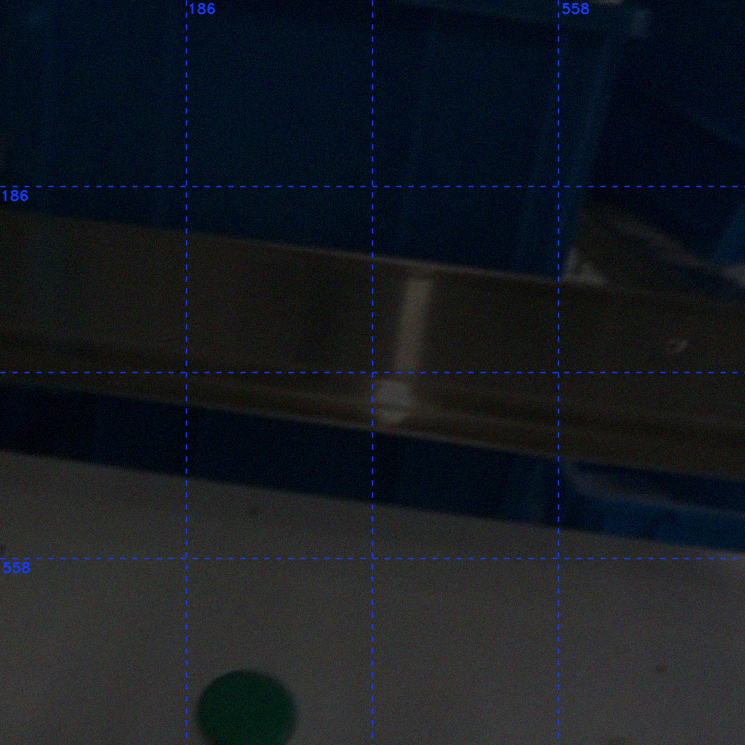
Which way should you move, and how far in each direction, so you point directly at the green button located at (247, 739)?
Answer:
27mm left and 233mm down.
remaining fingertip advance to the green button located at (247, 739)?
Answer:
137mm from the fingertips.
